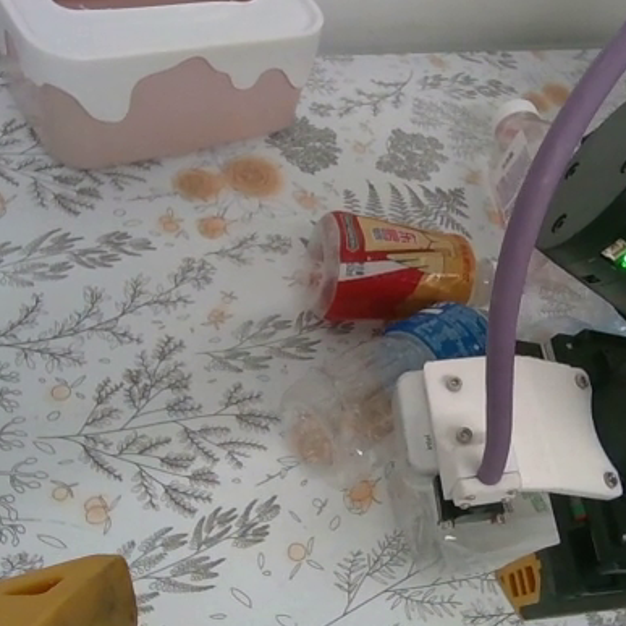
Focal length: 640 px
If the robot's other arm moved the white slotted box @ [144, 55] into line with this gripper, toward which side of the image would it move it?
right
In the photo, does the blue-labelled bottle @ [442, 330] lie right or left of the white slotted box @ [144, 55]?
right
Which horizontal direction in the frame leads the white slotted box @ [144, 55] to the red-and-gold bottle @ [389, 267]?
right
